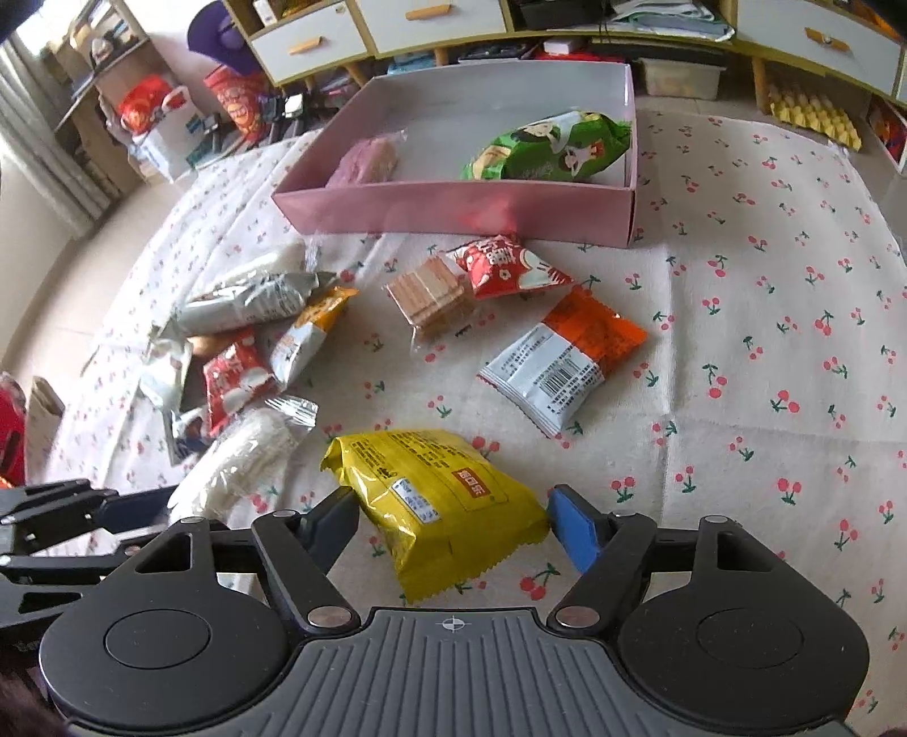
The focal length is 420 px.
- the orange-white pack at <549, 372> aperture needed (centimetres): 4.3
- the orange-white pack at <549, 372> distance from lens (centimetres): 19.8
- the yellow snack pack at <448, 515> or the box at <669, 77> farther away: box
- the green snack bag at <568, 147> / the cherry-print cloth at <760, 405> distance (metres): 0.186
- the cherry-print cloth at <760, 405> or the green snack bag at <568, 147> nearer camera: cherry-print cloth
